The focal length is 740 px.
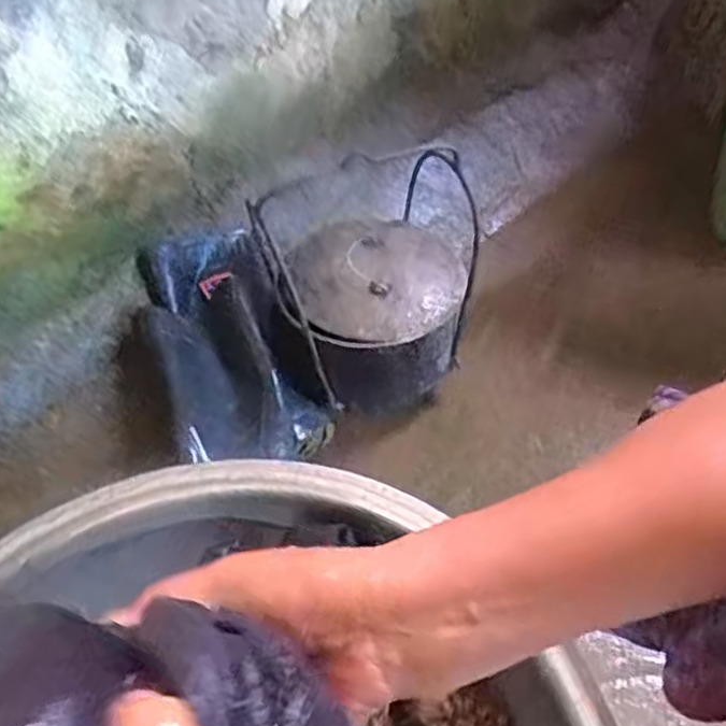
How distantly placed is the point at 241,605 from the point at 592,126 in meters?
1.373

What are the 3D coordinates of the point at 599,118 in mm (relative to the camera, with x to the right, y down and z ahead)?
(464, -479, 1455)

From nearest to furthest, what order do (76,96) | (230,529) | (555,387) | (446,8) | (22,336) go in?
(230,529) → (76,96) → (22,336) → (555,387) → (446,8)

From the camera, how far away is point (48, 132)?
2.742ft

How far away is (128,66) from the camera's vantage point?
35.07 inches

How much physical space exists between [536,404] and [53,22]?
0.740 metres

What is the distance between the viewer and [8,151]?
812 mm

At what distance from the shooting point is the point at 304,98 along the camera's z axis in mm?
1162

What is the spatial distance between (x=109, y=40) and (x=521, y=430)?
0.691 m

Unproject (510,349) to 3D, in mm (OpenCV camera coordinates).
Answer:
(223, -21, 1124)

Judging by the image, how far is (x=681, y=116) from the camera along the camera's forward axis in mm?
1353

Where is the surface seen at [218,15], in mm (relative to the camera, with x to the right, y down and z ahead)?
(-188, -452, 967)

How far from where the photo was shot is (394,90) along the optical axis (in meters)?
1.304

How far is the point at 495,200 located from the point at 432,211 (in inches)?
5.74

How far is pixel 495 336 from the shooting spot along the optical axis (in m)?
1.133

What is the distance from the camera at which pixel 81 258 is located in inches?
38.01

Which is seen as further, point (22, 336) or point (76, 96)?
point (22, 336)

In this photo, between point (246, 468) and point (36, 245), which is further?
point (36, 245)

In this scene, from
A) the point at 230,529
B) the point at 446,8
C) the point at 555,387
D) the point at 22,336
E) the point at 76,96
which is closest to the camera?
the point at 230,529

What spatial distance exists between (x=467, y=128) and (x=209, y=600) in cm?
125.0

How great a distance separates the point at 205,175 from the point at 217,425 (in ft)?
1.317

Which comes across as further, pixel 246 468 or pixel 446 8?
pixel 446 8

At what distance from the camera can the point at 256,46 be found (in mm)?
1035
